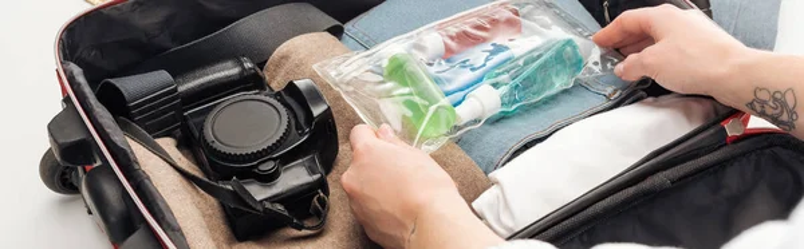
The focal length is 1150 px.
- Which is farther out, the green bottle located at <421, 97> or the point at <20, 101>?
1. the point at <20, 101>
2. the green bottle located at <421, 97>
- 1. the point at <20, 101>
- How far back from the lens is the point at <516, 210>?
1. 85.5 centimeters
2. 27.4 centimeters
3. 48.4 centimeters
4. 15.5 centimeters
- 1. 85.5 centimeters
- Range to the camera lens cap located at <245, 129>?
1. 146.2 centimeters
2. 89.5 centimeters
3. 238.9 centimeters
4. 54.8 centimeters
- 2. 89.5 centimeters
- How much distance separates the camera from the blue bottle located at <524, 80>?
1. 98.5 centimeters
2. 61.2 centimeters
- 1. 98.5 centimeters
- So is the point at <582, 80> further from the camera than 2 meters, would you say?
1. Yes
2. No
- 2. No
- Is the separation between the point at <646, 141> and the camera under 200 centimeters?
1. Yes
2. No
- 1. Yes
